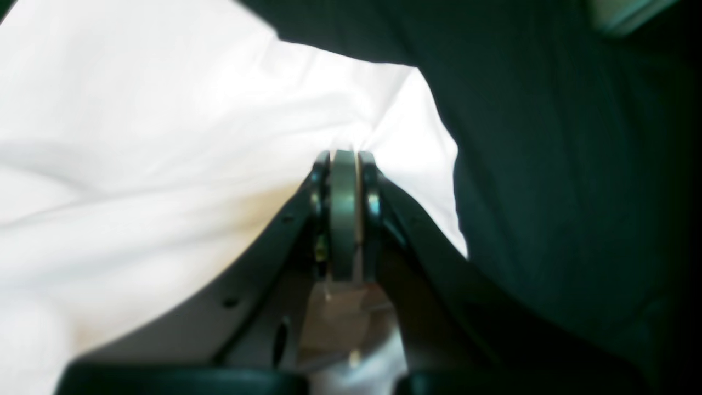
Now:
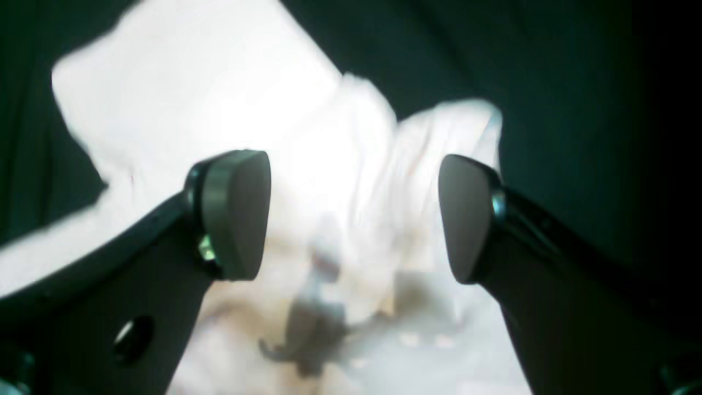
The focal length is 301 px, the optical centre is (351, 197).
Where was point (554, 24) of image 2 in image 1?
[621, 148]
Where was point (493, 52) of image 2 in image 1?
[547, 172]
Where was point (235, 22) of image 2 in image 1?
[205, 68]
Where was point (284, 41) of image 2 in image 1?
[274, 109]
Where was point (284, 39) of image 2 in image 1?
[274, 107]
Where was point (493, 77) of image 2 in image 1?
[543, 206]
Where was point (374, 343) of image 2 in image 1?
out of view
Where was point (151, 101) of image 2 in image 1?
[57, 165]
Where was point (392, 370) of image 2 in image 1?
out of view
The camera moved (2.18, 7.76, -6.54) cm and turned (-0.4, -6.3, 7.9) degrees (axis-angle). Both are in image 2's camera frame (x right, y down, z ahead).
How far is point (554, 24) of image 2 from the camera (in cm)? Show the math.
In image 1: (621, 148)
Lens distortion: small
Corrected for the turn = (621, 148) rotated by (0.4, 6.3, -7.9) degrees = (677, 97)
Disparity in x = 677 - 554 = 123 px
Pixels from centre = 677 - 351 = 326 px
Depth = (focal length * move right - pixels from centre * move ahead) / disparity = (301 * 2.18 - 326 * (-6.54)) / 123 = (656.18 - (-2132.04)) / 123 = 2788.22 / 123 = 22.7 cm
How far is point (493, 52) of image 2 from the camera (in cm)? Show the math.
In image 1: (547, 172)
Lens distortion: small
Corrected for the turn = (547, 172) rotated by (0.4, 6.3, -7.9) degrees = (592, 136)
Disparity in x = 592 - 493 = 99 px
Pixels from centre = 592 - 351 = 241 px
Depth = (focal length * move right - pixels from centre * move ahead) / disparity = (301 * 2.18 - 241 * (-6.54)) / 99 = (656.18 - (-1576.14)) / 99 = 2232.32 / 99 = 22.5 cm
